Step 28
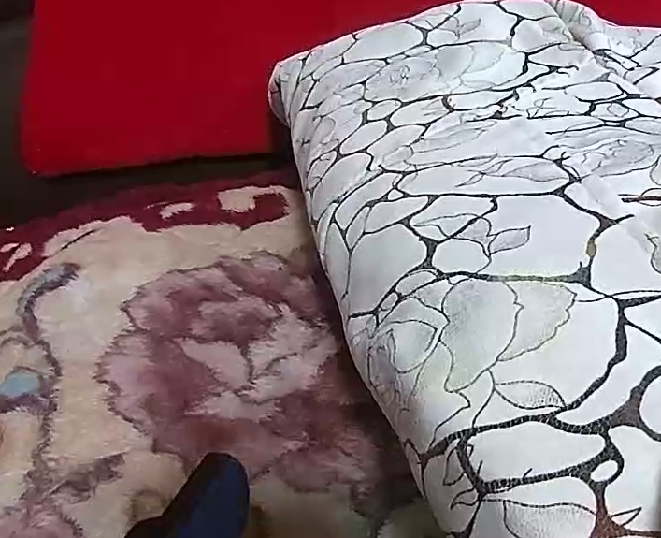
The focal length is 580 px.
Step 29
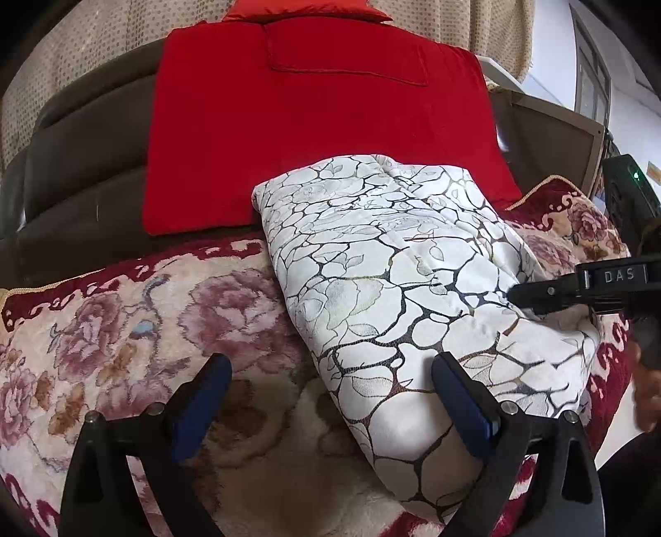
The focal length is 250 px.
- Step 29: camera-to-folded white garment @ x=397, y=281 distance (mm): 147
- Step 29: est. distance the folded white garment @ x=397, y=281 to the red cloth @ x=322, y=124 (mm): 389
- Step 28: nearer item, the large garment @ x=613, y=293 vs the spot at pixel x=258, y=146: large garment @ x=613, y=293
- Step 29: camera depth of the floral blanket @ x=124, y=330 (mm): 197
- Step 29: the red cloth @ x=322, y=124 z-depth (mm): 399
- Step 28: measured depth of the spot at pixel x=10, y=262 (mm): 315
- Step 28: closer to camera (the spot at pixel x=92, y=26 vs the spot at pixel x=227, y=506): spot at pixel x=227, y=506
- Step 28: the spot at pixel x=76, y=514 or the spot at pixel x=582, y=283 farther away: spot at pixel x=76, y=514
